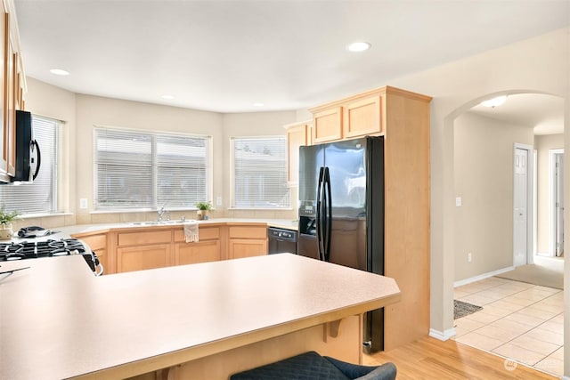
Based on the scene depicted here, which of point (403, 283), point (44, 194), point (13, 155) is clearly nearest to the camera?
point (13, 155)

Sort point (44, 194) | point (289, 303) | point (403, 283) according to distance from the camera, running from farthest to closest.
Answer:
1. point (44, 194)
2. point (403, 283)
3. point (289, 303)

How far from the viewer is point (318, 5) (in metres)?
2.13

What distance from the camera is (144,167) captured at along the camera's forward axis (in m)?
4.71

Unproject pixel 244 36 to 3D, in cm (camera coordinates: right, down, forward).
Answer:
(-30, -114, 258)

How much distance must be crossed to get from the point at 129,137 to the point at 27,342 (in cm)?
412

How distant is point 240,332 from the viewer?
96cm

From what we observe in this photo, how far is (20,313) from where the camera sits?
1.12m

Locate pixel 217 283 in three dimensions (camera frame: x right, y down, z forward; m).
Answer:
(-0.28, 0.39, 1.46)

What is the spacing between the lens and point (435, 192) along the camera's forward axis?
317 cm

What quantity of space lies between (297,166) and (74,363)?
379cm

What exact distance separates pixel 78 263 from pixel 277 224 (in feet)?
8.23

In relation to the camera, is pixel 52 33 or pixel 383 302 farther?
pixel 52 33

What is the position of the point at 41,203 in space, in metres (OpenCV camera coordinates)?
(-2.69, 0.15, 3.84)

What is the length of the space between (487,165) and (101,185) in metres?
5.40

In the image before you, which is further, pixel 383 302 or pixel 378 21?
pixel 378 21

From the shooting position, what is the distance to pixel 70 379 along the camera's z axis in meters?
0.74

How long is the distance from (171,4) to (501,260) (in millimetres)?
5748

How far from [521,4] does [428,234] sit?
1891mm

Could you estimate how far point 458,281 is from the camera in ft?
15.7

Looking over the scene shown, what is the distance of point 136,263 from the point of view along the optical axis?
4016 mm

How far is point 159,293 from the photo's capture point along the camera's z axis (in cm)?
132

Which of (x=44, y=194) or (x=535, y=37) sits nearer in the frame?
(x=535, y=37)
